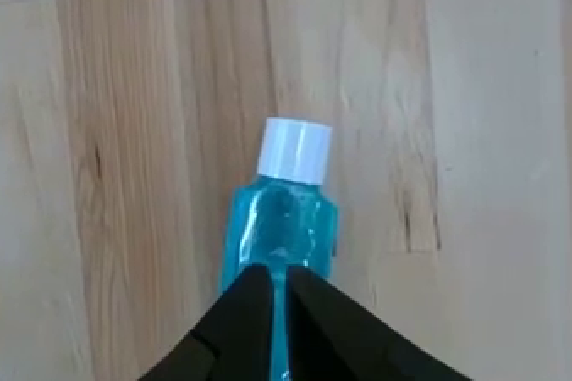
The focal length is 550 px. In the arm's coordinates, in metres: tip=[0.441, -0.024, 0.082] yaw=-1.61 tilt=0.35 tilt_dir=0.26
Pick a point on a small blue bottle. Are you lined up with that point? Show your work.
Small blue bottle: at (283, 222)
Where the gripper would land: (280, 244)
Error right in the picture ≈ 0.002 m
Error up in the picture ≈ 0.008 m
Picture right, in the arm's axes = (cos(yaw), sin(yaw)) = (cos(-1.61), sin(-1.61)) = (-0.039, -0.999)
Picture up, in the arm's axes = (-sin(yaw), cos(yaw)) = (0.999, -0.039)
Move = error right * picture right + error up * picture up = 0.002 * (-0.039, -0.999) + 0.008 * (0.999, -0.039) = (0.008, -0.002) m
Target = tip + move = (0.441, -0.024) + (0.008, -0.002) = (0.449, -0.026) m
Length of the move = sqrt(0.008^2 + (-0.002)^2) = 0.008 m
Lined up (within 0.02 m)? 0.008 < 0.02, so yes
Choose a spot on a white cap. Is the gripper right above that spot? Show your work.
White cap: at (295, 154)
Where the gripper would land: (280, 244)
Error right in the picture ≈ 0.005 m
Error up in the picture ≈ 0.029 m
Picture right, in the arm's axes = (cos(yaw), sin(yaw)) = (cos(-1.61), sin(-1.61)) = (-0.039, -0.999)
Picture up, in the arm's axes = (-sin(yaw), cos(yaw)) = (0.999, -0.039)
Move = error right * picture right + error up * picture up = 0.005 * (-0.039, -0.999) + 0.029 * (0.999, -0.039) = (0.029, -0.006) m
Target = tip + move = (0.441, -0.024) + (0.029, -0.006) = (0.470, -0.030) m
Length of the move = sqrt(0.029^2 + (-0.006)^2) = 0.030 m
Lined up (within 0.02 m)? 0.030 >= 0.02, so no
